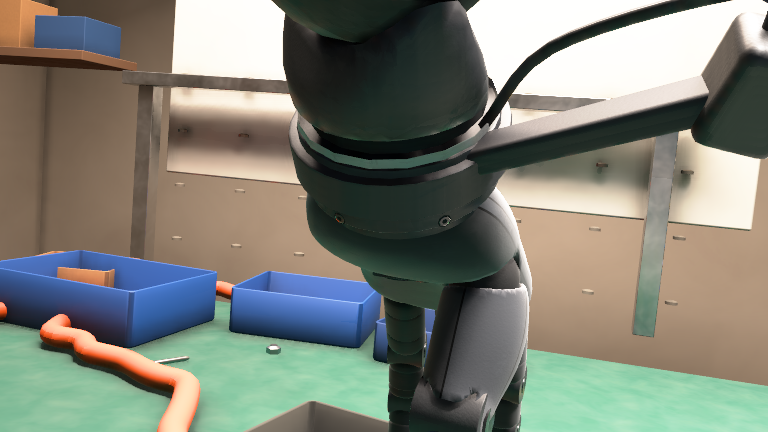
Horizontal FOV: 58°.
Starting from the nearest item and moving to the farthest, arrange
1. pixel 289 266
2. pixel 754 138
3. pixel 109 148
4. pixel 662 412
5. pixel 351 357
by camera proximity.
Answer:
1. pixel 754 138
2. pixel 662 412
3. pixel 351 357
4. pixel 289 266
5. pixel 109 148

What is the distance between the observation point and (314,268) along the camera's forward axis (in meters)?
2.68

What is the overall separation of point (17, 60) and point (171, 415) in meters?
1.35

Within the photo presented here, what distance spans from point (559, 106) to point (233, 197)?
1.69 metres

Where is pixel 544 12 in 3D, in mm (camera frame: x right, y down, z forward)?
(329, -418, 1434)

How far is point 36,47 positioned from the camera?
1.64 metres

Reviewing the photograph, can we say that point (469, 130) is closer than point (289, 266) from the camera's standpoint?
Yes

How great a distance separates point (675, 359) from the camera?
2.34 meters

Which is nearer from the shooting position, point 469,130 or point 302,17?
point 302,17

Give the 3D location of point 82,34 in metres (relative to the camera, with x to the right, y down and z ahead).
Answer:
(-0.690, -0.415, 1.599)

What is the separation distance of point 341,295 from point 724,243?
61.18 inches

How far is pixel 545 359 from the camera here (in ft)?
3.72

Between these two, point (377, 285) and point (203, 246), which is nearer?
point (377, 285)

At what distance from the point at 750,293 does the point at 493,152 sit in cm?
240.0

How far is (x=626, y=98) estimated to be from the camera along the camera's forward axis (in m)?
0.17

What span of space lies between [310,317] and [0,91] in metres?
2.24

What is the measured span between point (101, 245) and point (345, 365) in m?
2.24

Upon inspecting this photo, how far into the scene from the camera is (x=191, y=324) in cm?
113.5

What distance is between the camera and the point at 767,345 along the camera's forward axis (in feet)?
7.42

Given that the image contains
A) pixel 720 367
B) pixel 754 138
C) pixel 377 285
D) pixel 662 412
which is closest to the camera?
pixel 754 138

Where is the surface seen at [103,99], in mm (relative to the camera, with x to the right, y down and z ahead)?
(-1161, -482, 2892)

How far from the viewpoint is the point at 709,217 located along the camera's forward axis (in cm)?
137.2

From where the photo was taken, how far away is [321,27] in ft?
0.54
